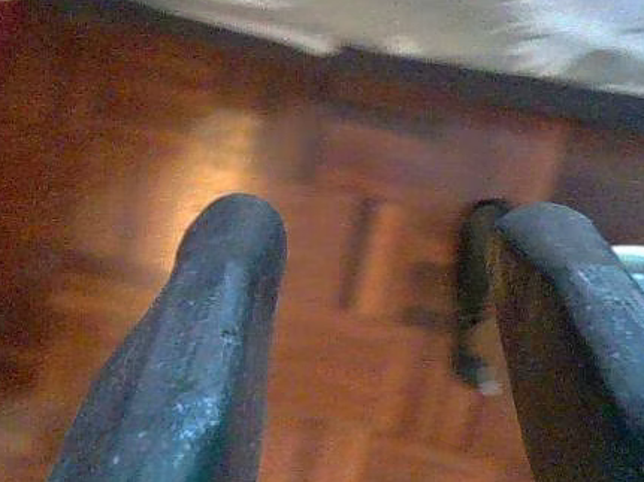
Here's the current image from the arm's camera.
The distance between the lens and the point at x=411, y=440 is 67cm.
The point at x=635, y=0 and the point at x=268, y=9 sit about 20cm from each other.
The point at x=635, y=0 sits 26cm from the camera.
